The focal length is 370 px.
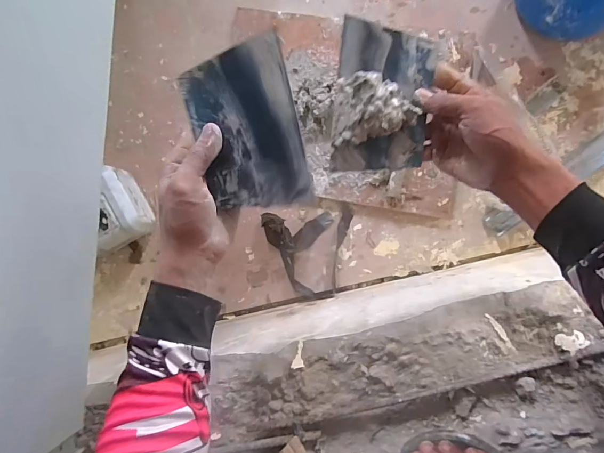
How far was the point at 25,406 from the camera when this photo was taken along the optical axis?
1.410 feet

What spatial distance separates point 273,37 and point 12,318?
409 millimetres

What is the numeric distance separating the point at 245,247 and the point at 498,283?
0.473 meters

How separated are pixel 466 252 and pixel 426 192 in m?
0.143

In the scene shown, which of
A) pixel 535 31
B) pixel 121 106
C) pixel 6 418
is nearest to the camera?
pixel 6 418

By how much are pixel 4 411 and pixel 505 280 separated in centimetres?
66.0

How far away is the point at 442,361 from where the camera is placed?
0.470 meters

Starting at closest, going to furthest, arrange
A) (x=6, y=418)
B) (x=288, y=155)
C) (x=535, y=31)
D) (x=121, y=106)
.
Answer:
(x=288, y=155), (x=6, y=418), (x=535, y=31), (x=121, y=106)

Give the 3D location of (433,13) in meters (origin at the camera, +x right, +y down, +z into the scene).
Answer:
(0.260, -0.421, 0.729)

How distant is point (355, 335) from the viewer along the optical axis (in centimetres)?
48.7

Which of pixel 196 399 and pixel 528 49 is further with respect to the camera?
pixel 528 49

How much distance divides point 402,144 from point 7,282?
17.71 inches

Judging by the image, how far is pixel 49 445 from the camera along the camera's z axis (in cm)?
45.1

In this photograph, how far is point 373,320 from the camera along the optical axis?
516 millimetres

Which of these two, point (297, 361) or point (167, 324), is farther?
point (297, 361)

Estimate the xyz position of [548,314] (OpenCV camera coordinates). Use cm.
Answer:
(30.3, 10.9, 45.3)

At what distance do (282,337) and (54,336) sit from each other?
11.55 inches

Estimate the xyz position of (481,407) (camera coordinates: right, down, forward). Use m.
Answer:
(0.225, 0.227, 0.463)

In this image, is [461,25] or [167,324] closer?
[167,324]

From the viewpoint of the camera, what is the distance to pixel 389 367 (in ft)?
1.563

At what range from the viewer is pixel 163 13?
2.697 ft

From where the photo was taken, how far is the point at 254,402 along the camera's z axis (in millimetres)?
506

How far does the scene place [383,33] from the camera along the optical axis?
1.180 ft
